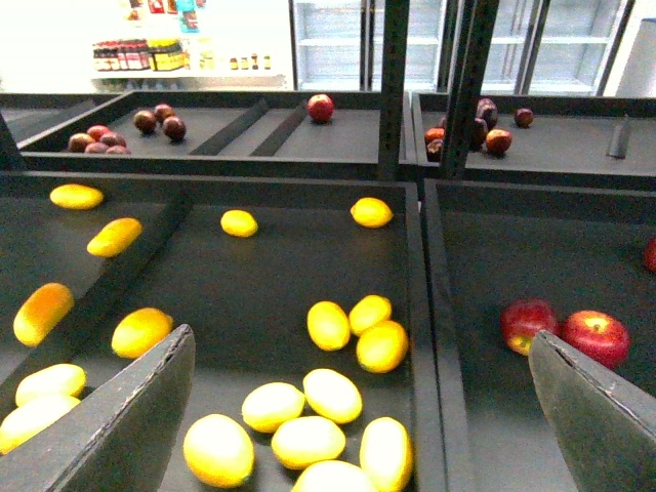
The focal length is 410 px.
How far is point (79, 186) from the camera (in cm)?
98.2
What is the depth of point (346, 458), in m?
0.461
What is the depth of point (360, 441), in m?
0.477
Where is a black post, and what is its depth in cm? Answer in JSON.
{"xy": [393, 31], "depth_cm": 77.6}
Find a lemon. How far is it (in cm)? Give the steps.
Pixel: (333, 397)
Edge pixels: (303, 381), (361, 410)
Span in the image = sqrt((361 - 303)**2 + (410 - 381)**2) = 65 px
Physical span ~ 8.0 cm
Distance from the camera = focal length * physical span / span in the image = 410 * 8.0 / 65 = 50.5 cm
